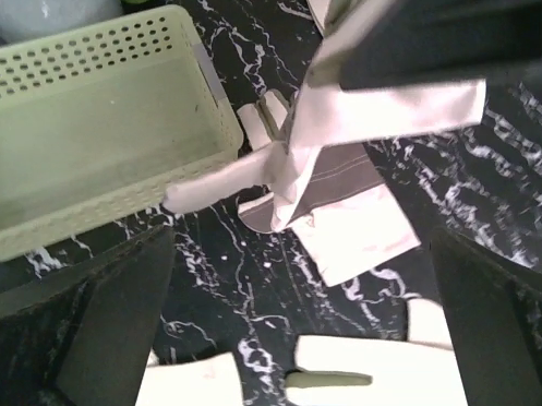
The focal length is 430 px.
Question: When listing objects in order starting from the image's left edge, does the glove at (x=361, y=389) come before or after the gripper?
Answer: After.

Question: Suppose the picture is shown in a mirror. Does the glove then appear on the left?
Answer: Yes.

